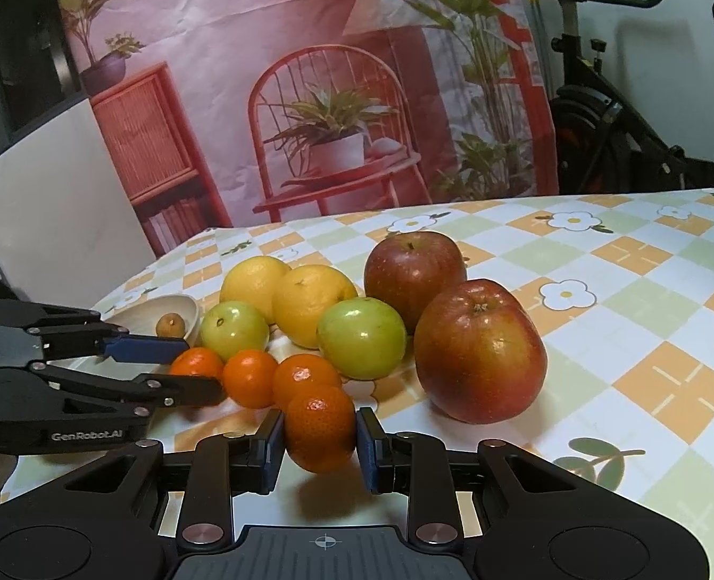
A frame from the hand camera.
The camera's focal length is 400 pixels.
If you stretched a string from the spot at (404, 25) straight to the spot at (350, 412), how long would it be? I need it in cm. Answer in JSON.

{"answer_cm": 106.0}

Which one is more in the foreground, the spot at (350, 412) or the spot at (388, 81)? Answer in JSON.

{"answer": "spot at (350, 412)"}

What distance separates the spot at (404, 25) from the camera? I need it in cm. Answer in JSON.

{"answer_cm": 87.8}

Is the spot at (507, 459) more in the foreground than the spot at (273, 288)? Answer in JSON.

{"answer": true}

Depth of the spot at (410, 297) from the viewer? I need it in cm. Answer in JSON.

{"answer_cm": 22.7}

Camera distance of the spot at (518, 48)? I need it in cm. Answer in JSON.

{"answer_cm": 97.8}

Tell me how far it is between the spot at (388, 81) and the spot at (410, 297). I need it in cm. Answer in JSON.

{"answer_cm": 88.9}

